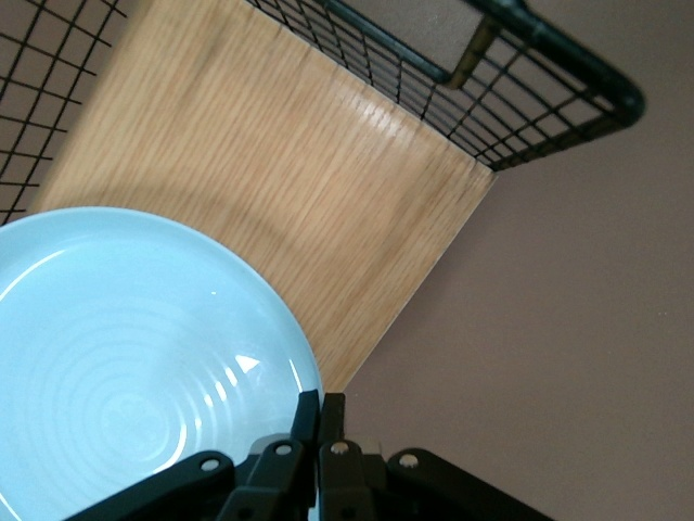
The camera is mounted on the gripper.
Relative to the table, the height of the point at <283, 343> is seventeen centimetres.
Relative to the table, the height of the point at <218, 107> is sixteen centimetres.
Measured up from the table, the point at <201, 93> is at sixteen centimetres.
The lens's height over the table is thirty-two centimetres.
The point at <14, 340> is seventeen centimetres above the table.
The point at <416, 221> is sixteen centimetres above the table.
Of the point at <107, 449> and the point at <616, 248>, the point at <107, 449> is higher.
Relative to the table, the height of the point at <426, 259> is sixteen centimetres.
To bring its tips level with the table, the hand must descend seventeen centimetres.
